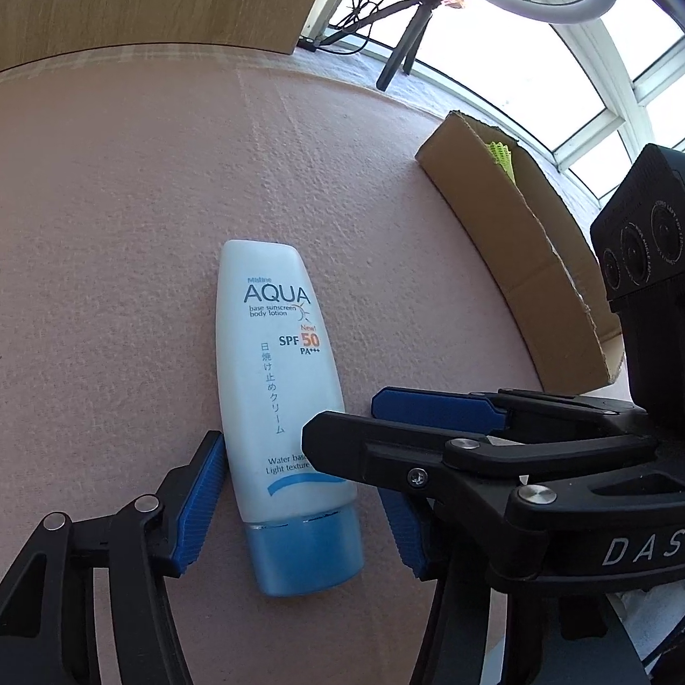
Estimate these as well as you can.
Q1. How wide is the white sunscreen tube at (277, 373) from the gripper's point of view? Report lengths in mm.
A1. 47 millimetres

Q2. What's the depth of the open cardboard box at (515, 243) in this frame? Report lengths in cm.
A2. 21.9 centimetres

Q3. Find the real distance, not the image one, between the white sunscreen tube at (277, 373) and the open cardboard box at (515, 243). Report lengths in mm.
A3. 228 millimetres

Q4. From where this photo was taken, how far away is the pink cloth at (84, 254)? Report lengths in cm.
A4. 13.1 centimetres

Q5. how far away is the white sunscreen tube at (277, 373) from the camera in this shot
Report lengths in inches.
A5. 4.8 inches

